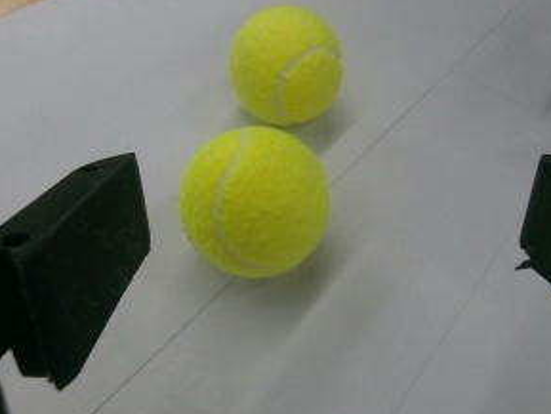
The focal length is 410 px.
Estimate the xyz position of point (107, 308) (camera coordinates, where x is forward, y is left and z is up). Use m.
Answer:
(0.080, 0.031, -0.019)

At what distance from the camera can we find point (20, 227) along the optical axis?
67mm

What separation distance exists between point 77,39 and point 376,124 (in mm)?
228

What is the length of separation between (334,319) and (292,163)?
0.07 metres

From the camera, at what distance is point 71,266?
70 mm

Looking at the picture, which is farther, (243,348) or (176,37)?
(176,37)

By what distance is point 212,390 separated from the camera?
165mm

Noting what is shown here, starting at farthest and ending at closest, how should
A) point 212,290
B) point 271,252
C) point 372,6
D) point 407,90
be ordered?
point 372,6, point 407,90, point 212,290, point 271,252

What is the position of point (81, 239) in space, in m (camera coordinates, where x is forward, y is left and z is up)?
(0.073, 0.033, -0.006)

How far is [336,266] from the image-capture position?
0.20m

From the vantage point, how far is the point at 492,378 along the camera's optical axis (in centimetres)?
16.5

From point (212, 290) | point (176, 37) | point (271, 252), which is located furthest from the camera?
point (176, 37)

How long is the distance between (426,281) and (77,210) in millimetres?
164

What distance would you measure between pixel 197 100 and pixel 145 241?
194 mm

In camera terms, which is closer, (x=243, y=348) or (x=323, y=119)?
(x=243, y=348)

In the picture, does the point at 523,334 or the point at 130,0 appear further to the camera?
the point at 130,0

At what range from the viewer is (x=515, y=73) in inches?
11.36

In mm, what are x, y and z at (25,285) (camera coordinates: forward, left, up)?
(62, 36, -11)

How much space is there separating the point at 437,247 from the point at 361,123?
0.10 meters

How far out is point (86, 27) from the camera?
12.70 inches

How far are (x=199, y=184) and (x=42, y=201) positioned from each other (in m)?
0.09

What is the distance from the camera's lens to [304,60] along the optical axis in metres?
0.21

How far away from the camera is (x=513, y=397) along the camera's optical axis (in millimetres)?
160
